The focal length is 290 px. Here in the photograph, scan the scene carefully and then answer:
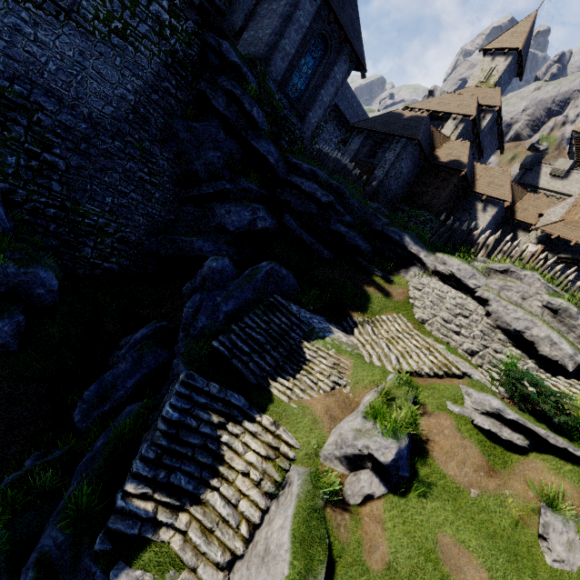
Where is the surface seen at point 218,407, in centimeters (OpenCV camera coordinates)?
(-206, 341, 840)

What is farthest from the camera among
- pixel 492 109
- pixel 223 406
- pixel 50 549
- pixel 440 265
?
pixel 492 109

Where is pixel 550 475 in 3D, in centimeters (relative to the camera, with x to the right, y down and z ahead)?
(698, 499, 779)

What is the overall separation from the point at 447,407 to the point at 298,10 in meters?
19.8

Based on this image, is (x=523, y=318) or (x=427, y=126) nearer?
(x=523, y=318)

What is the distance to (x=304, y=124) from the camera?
61.3 ft

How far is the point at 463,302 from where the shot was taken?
50.4 ft

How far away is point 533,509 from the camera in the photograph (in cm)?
742

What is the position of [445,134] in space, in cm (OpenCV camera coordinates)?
(1413, -1419, 2655)

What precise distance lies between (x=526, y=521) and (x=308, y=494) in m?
5.54

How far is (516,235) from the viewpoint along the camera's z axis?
24209 millimetres

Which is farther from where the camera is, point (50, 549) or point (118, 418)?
point (118, 418)

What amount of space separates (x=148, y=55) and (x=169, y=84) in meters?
1.22

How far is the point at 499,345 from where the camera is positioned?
14350 millimetres

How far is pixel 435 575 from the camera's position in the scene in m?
6.38

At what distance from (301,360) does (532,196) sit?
2712 cm

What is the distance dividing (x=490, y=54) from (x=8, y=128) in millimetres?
42713

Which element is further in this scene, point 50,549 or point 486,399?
point 486,399

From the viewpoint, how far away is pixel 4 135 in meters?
11.0

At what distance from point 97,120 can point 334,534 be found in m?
17.3

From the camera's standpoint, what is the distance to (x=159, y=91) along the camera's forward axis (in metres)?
13.5

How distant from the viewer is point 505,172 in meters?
24.3

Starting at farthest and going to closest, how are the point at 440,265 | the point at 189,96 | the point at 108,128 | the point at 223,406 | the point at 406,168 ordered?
1. the point at 406,168
2. the point at 440,265
3. the point at 189,96
4. the point at 108,128
5. the point at 223,406
